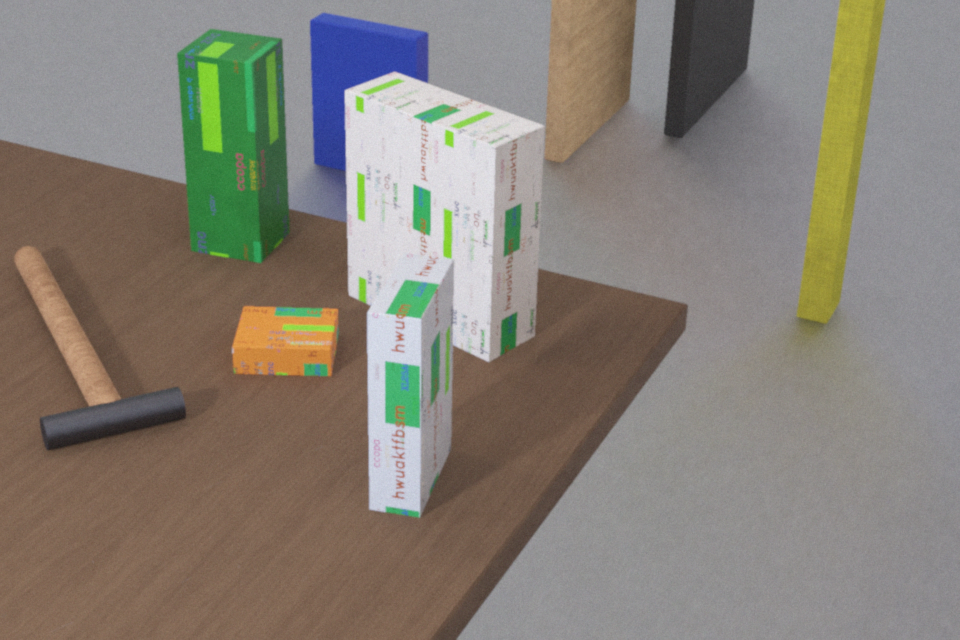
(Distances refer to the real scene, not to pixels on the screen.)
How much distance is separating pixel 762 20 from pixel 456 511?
389.7cm

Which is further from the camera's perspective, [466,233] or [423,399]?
[466,233]

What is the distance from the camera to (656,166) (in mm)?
3946

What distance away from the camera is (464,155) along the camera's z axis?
52.59 inches

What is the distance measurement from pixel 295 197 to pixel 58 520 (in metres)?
2.587

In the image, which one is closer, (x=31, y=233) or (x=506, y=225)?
(x=506, y=225)

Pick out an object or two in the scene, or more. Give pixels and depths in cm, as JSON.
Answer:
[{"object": "hammer", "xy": [88, 372], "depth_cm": 133.3}]

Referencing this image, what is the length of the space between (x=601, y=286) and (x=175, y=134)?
2.691 metres

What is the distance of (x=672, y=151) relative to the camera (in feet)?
13.209

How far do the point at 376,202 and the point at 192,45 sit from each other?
23.3cm

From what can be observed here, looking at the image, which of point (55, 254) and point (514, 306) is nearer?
point (514, 306)

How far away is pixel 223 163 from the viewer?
1.515 metres

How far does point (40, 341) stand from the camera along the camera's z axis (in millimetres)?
1422

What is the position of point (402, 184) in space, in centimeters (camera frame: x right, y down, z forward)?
(-6.6, -11.6, 140.0)

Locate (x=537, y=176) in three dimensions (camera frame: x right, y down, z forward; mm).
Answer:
(48, -120, 1366)

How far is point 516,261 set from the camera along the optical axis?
138.7 centimetres

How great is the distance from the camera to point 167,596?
3.704 feet

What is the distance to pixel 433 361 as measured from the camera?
1.186 meters
